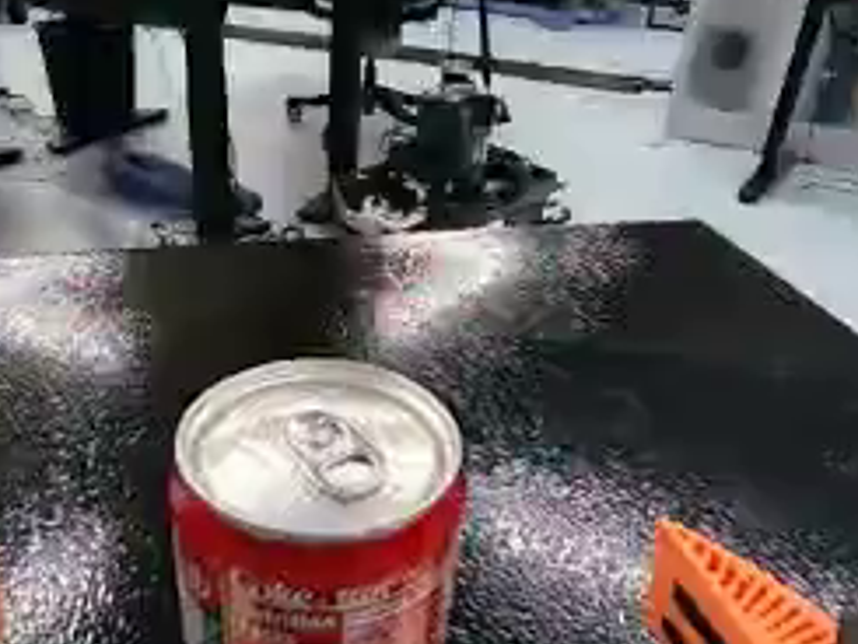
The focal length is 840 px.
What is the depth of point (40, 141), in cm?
312.1
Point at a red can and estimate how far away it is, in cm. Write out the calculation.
Location: (316, 498)
Opposite edges: (183, 610), (446, 610)
Apparent size = 446 - 183 = 263 px
Actual size ≈ 5.0 cm
Depth = focal length × actual size / apparent size = 840 × 5.0 / 263 = 16.0 cm
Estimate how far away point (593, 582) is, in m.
0.266
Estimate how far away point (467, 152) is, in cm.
231.4
